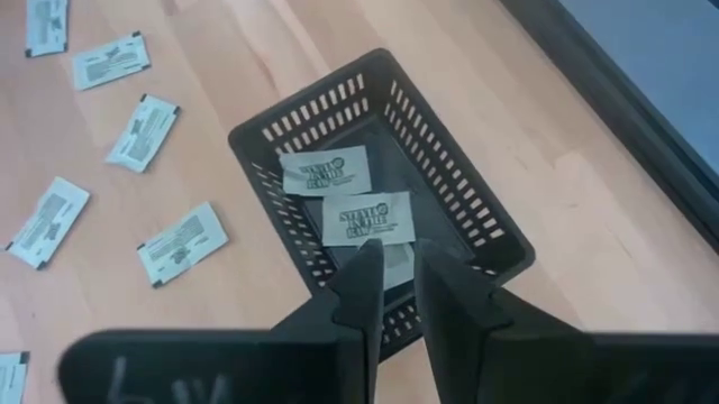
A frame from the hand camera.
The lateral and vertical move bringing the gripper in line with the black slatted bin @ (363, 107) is 0.7 centimetres left and 2.7 centimetres up.
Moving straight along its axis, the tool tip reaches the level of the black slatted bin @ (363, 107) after 17.2 centimetres.
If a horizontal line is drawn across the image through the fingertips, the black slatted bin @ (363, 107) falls above it.
